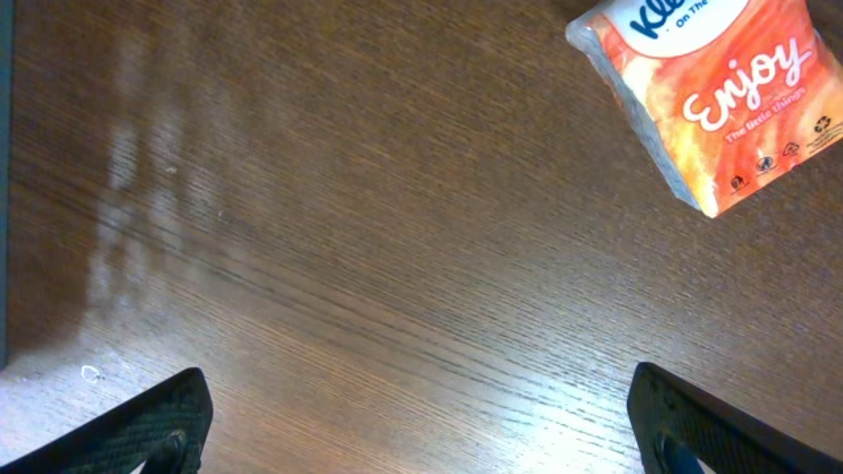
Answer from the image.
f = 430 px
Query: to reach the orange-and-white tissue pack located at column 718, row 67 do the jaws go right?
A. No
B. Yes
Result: B
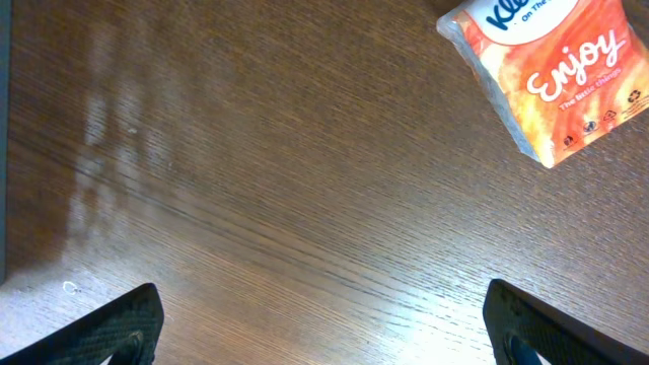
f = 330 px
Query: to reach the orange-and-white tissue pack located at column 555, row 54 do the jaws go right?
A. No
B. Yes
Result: B
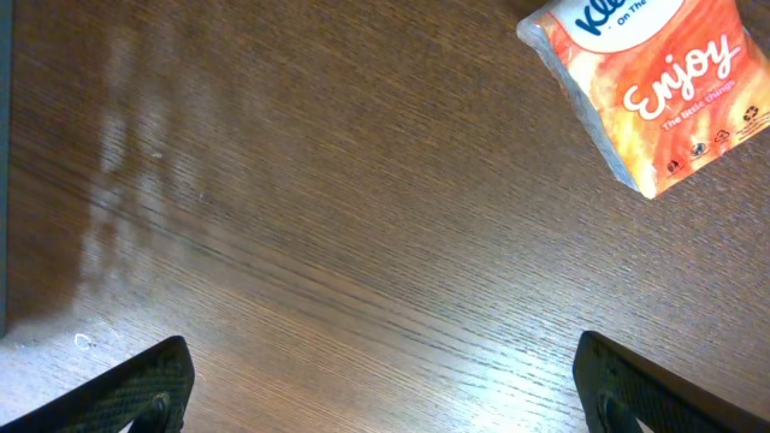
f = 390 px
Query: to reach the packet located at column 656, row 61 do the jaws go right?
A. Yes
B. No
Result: A
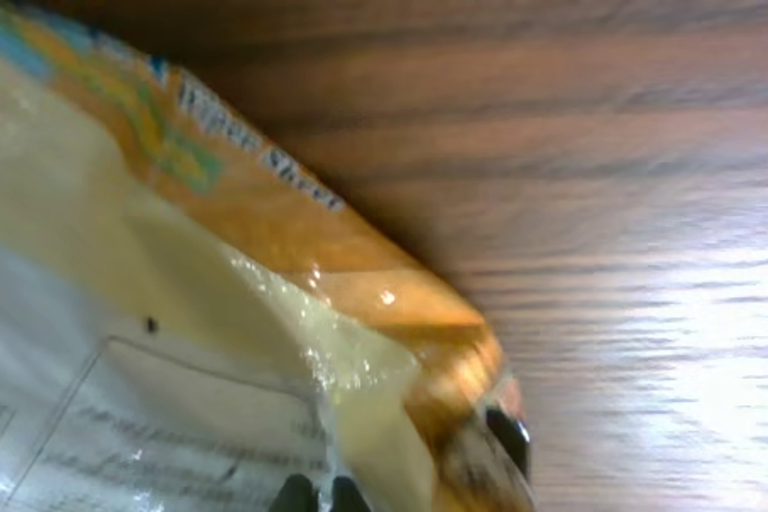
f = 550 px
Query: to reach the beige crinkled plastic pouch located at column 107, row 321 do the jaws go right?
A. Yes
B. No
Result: B
